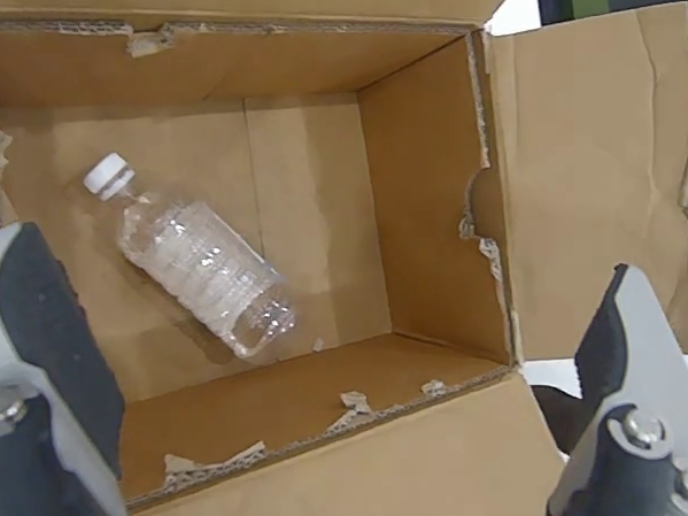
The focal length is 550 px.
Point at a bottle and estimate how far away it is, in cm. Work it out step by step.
Location: (172, 236)
Edge pixels: (94, 167), (283, 333)
Size in pixels = √((283 − 94)² + (333 − 167)²) = 252 px
Actual size ≈ 18.8 cm
Distance from the camera = focal length × actual size / size in pixels = 550 × 18.8 / 252 = 41.0 cm
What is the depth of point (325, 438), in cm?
31.6
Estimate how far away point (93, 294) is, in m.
0.397
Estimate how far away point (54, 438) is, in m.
0.080
